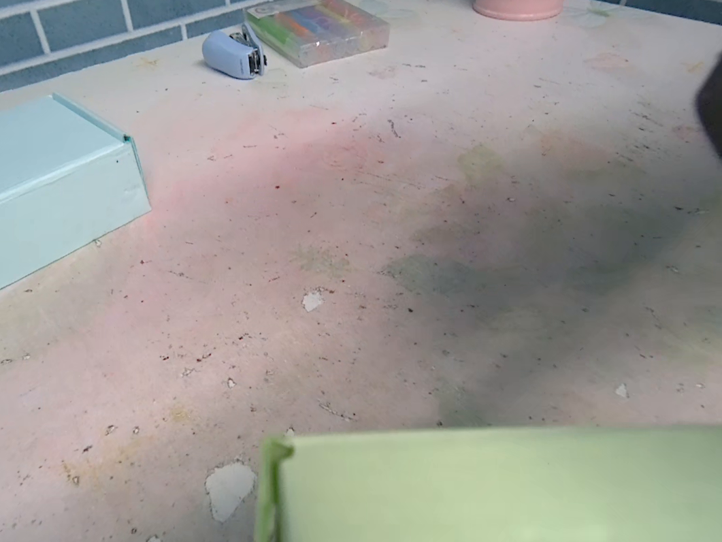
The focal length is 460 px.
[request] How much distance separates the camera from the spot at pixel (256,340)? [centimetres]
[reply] Depth: 21.2cm.
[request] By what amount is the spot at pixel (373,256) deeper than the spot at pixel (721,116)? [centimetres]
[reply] Roughly 17.8cm.
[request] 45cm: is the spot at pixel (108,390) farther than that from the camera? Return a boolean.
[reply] false
